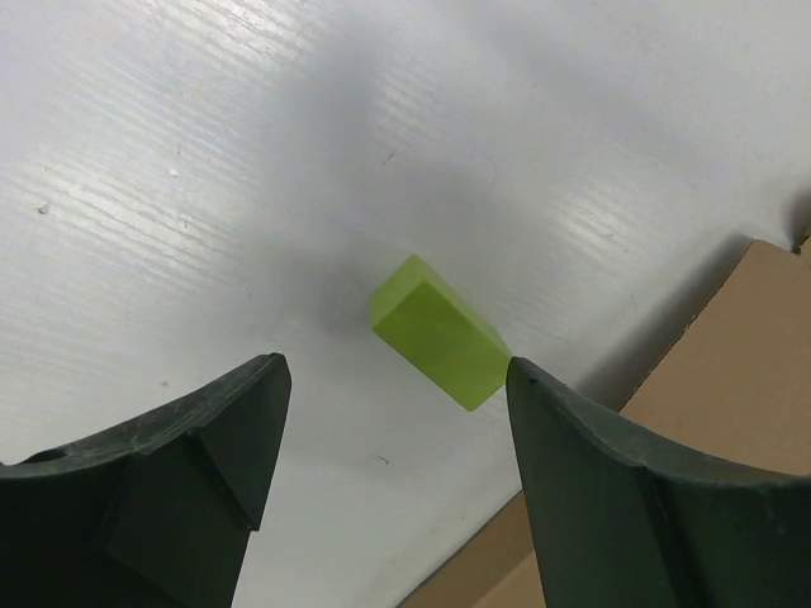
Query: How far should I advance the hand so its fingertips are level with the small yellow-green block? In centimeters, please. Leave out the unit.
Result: 1.5
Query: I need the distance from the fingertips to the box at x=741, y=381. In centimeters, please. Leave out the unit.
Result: 14.7
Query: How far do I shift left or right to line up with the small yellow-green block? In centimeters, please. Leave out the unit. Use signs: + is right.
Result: +1.4
